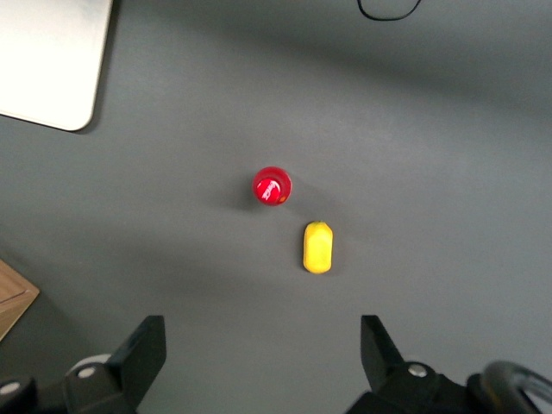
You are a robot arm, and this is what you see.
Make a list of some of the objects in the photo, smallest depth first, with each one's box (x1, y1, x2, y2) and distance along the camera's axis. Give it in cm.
red bottle cap: [253, 166, 292, 206], 35.4 cm
yellow plastic block: [304, 222, 333, 274], 50.3 cm
silver laptop: [0, 0, 112, 130], 51.4 cm
brown wooden box: [0, 260, 40, 341], 52.3 cm

